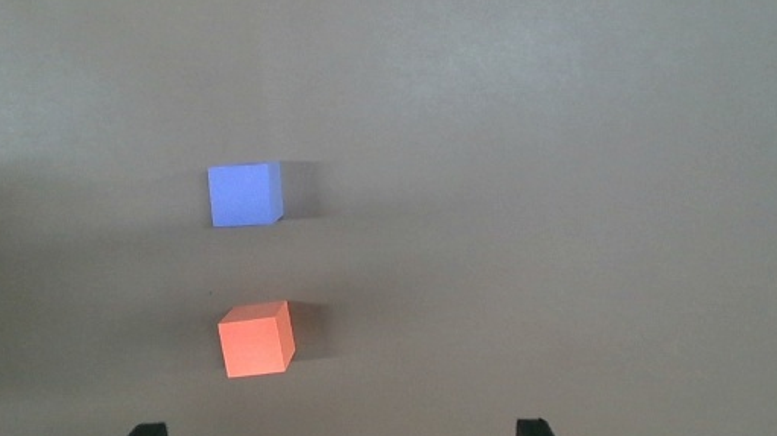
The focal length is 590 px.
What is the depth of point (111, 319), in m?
0.68
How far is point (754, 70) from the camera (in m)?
0.60
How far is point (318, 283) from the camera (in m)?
0.66
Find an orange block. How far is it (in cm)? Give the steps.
Pixel: (254, 331)
Edges: (221, 344), (292, 335)
Apparent size = √((292 − 221)² + (344 − 335)²) = 72 px
True size ≈ 7.5 cm
Depth = focal length × true size / apparent size = 590 × 7.5 / 72 = 61.5 cm
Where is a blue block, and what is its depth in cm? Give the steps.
Pixel: (245, 190)
Edges: (244, 165), (248, 225)
Apparent size = √((248 − 244)² + (225 − 165)²) = 60 px
True size ≈ 6.1 cm
Depth = focal length × true size / apparent size = 590 × 6.1 / 60 = 60.0 cm
